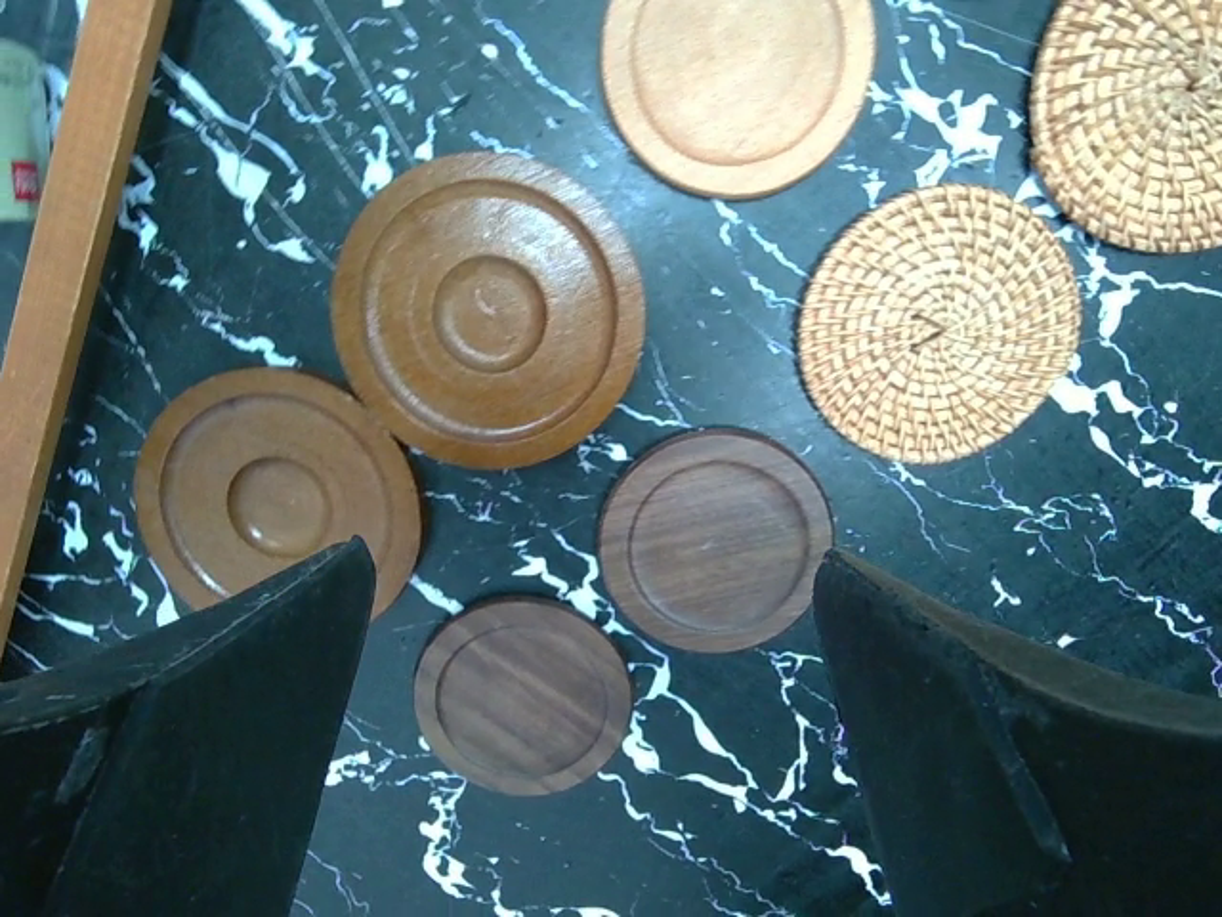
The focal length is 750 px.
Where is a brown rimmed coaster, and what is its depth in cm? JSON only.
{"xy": [715, 530], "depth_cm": 28.4}
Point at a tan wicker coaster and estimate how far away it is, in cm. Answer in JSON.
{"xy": [940, 319], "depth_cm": 26.3}
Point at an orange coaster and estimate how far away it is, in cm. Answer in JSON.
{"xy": [732, 94], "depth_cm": 24.6}
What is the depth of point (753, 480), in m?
0.279
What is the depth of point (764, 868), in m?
0.329
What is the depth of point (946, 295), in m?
0.261
